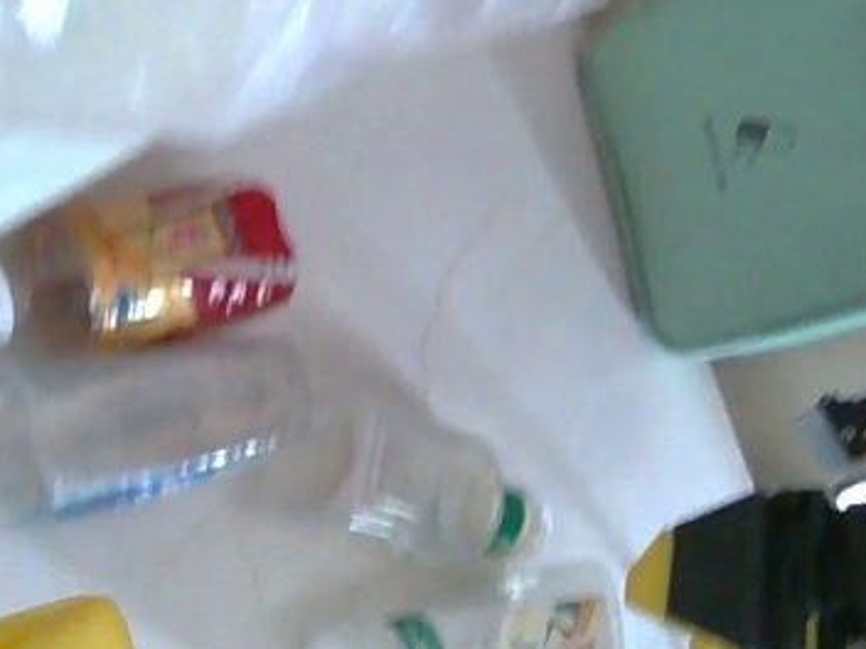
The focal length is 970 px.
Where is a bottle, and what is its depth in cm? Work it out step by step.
Pixel: (70, 436)
Opposite edges: (62, 362), (75, 511)
Apparent size = √((75 − 62)² + (511 − 362)²) = 150 px
Real size ≈ 5.1 cm
Distance from the camera = focal length × real size / apparent size = 970 × 5.1 / 150 = 33.0 cm
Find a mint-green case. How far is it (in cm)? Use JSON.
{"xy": [786, 109], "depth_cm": 61.9}
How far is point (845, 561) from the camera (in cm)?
34.3
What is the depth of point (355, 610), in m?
0.446
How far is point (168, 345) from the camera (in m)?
0.367
